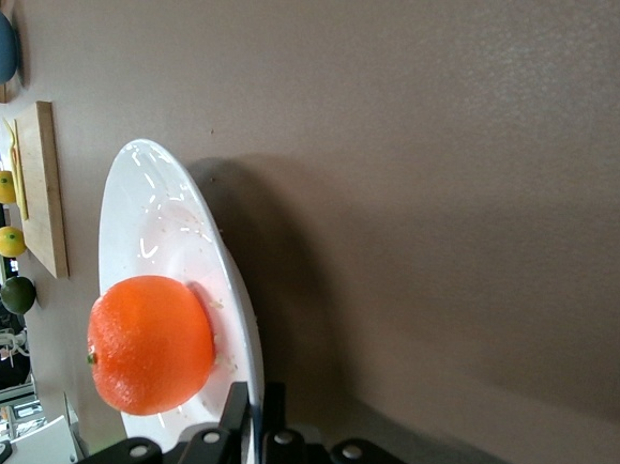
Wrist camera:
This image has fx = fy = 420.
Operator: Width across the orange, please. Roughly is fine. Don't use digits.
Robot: sixty millimetres
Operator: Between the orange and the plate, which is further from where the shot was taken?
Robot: the plate
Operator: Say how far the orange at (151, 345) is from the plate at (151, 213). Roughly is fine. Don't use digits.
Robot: eighty-two millimetres
